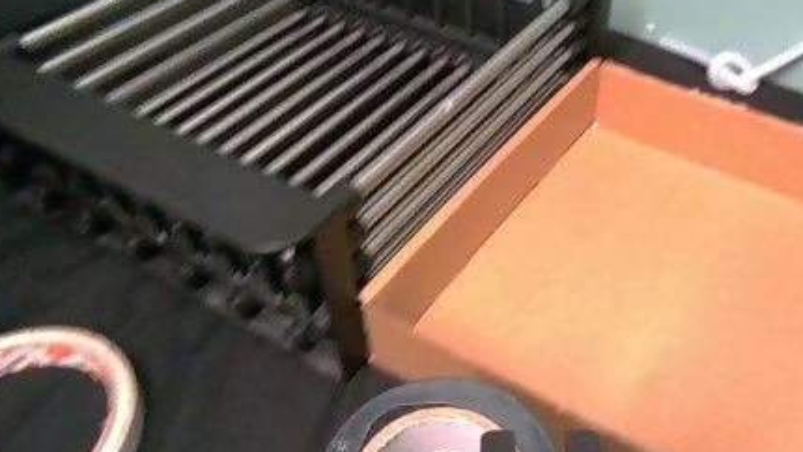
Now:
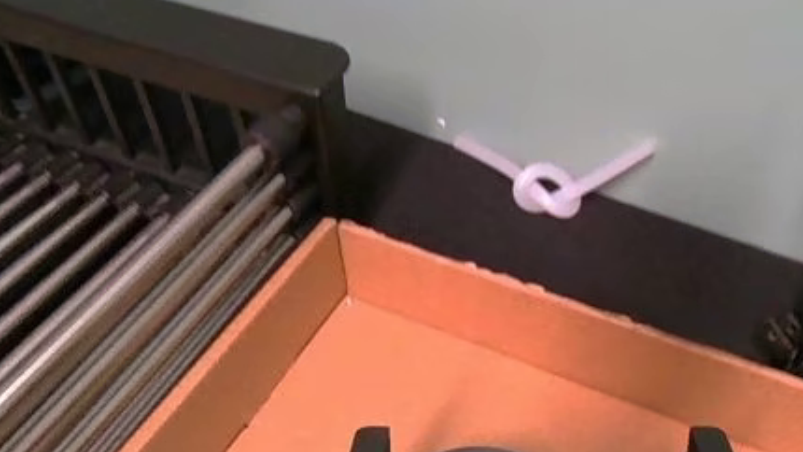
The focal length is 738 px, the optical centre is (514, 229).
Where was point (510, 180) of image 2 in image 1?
[704, 66]
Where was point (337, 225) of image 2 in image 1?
[600, 64]
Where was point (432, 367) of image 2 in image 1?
[655, 168]
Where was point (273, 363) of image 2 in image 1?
[553, 149]
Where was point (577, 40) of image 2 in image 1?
out of view
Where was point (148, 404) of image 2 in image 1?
[494, 145]
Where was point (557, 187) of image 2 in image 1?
[741, 71]
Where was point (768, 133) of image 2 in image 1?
out of view
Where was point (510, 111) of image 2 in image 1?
[709, 15]
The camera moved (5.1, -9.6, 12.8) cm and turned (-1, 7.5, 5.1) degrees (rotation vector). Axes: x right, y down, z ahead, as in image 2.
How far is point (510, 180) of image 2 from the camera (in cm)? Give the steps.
Match in image 1: (704, 66)
Lens distortion: small
Corrected for the turn = (704, 66) rotated by (1, -7.5, -5.1) degrees = (589, 45)
Shift in y = 45 - 180 = -135 px
Pixels from centre = 45 - 229 = -184 px
Depth = (focal length * move down - pixels from centre * move ahead) / shift = (738 * (-9.6) - (-184) * 12.8) / (-135) = (-7084.8 - (-2355.2)) / (-135) = -4729.6 / (-135) = 35.0 cm
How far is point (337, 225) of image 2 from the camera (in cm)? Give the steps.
Match in image 1: (600, 64)
Lens distortion: small
Corrected for the turn = (600, 64) rotated by (1, -7.5, -5.1) degrees = (488, 49)
Shift in y = 49 - 225 = -176 px
Pixels from centre = 49 - 229 = -180 px
Depth = (focal length * move down - pixels from centre * move ahead) / shift = (738 * (-9.6) - (-180) * 12.8) / (-176) = (-7084.8 - (-2304)) / (-176) = -4780.8 / (-176) = 27.2 cm
